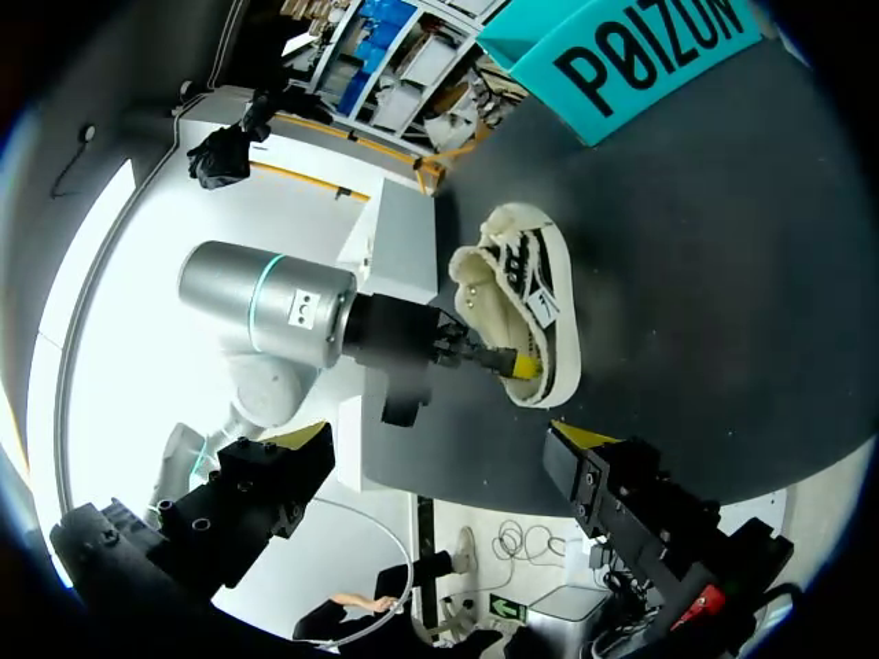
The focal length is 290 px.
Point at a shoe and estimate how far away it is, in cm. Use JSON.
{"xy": [514, 295], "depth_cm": 26.4}
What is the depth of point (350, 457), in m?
1.253
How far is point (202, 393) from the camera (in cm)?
113.9
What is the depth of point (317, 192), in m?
1.852
